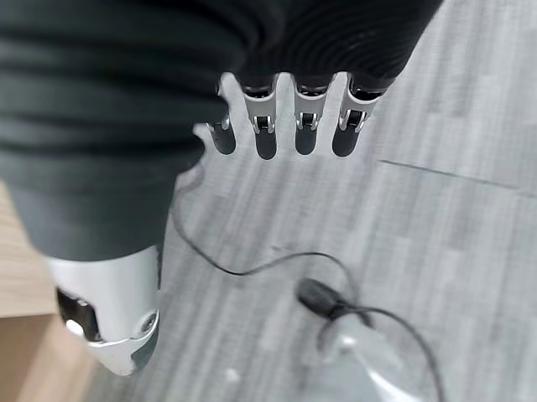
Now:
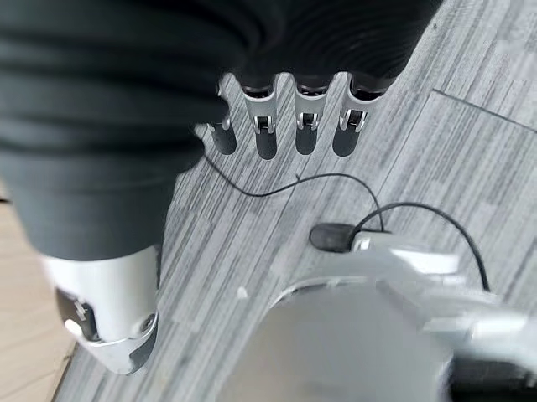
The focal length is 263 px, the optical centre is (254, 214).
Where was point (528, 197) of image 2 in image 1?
[489, 243]
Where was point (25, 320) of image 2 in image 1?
out of view
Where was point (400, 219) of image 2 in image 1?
[376, 278]
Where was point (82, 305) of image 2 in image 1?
on the gripper
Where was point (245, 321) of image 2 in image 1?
out of view
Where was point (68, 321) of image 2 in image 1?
on the gripper
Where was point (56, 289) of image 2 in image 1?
on the gripper
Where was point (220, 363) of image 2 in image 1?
out of view
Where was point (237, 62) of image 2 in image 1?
on the gripper
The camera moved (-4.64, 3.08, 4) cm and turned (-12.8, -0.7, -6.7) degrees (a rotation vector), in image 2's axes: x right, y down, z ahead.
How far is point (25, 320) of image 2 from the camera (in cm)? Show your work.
In image 1: out of view, so can't triangulate
Depth by eye ≈ 49.7 cm
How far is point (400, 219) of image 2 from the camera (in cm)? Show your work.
In image 1: (376, 278)
Lens distortion: small
With the camera's turn undone = (376, 278) rotated by (12.8, 0.7, 6.7) degrees = (371, 232)
Shift in x = 371 - 400 = -29 px
Pixels from centre = 371 - 254 = 117 px
Depth = (focal length · move right - pixels from centre · move ahead) / shift = (263 · (-4.64) - 117 · 4) / (-29) = (-1220.32 - 468) / (-29) = -1688.32 / (-29) = 58.2 cm
